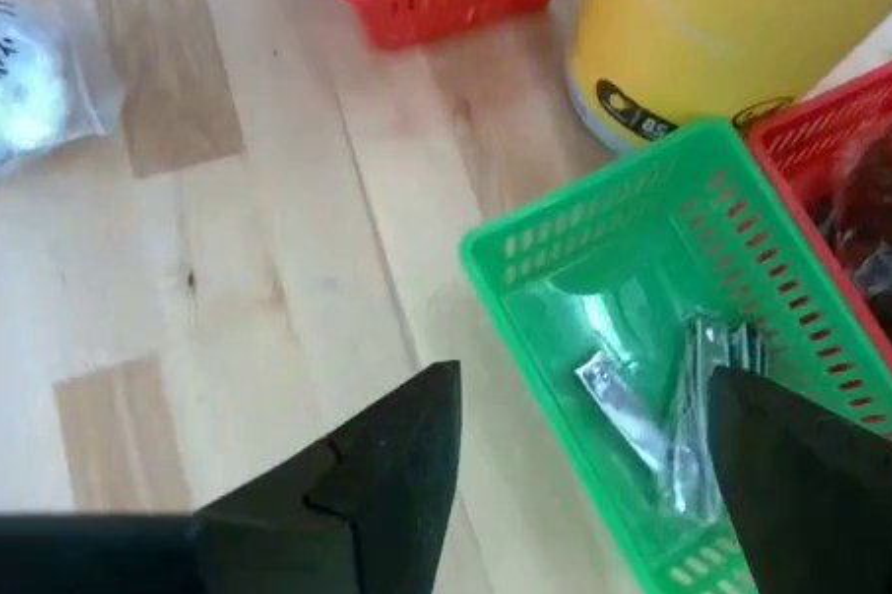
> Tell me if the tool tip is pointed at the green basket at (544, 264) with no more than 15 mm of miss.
nope
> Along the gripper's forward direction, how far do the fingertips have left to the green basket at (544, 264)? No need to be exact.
That'd be 15 cm.
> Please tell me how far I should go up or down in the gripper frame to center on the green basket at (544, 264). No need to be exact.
It's 3 cm down.
